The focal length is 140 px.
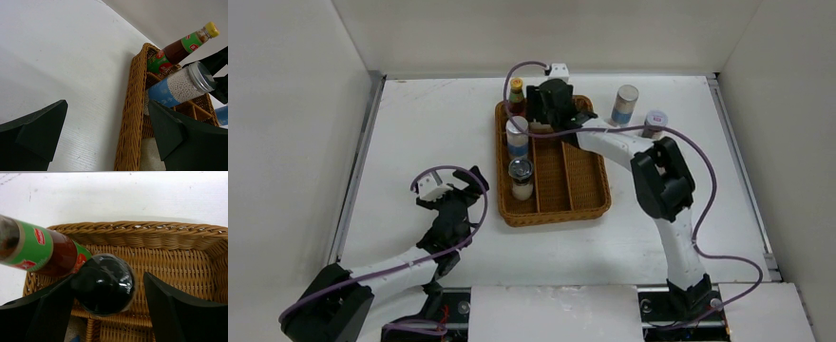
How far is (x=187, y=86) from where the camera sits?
9.44 inches

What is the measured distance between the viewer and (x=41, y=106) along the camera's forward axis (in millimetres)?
221

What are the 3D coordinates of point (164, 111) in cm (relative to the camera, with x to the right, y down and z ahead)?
(4.1, 1.8, 10.6)

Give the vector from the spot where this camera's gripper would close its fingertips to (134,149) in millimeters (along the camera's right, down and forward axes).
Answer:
(39, 79, 62)

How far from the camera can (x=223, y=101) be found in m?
0.307

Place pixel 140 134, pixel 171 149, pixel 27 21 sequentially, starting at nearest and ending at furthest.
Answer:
pixel 171 149
pixel 140 134
pixel 27 21

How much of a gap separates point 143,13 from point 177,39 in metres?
0.172

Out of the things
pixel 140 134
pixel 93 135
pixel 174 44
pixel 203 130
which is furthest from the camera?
pixel 174 44

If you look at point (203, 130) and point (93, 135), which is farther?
point (93, 135)

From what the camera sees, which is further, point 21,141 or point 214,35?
point 214,35

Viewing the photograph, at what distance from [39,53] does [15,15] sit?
0.094 metres

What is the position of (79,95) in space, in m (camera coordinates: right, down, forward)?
(-0.061, 0.015, 0.267)

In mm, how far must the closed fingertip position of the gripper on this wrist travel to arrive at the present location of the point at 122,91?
188

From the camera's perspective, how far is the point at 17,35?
0.831ft

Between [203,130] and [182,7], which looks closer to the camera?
[203,130]

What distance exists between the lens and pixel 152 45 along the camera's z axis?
1.299 ft

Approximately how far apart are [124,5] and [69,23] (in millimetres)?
275

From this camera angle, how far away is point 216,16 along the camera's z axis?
0.458 metres

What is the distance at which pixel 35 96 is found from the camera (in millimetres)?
223

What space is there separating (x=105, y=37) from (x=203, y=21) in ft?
1.189

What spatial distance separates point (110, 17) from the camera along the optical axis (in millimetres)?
467

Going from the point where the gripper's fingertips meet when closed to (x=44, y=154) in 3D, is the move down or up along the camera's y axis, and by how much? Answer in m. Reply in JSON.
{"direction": "down", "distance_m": 0.033}

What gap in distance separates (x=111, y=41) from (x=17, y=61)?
0.253 metres

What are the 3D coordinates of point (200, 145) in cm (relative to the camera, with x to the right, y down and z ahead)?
(4.0, 2.6, 6.3)

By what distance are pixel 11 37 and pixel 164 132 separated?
28.9 centimetres

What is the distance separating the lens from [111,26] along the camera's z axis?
0.441 metres

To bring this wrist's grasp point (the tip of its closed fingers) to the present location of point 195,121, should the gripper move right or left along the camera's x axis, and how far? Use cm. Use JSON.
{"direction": "right", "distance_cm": 5.7}
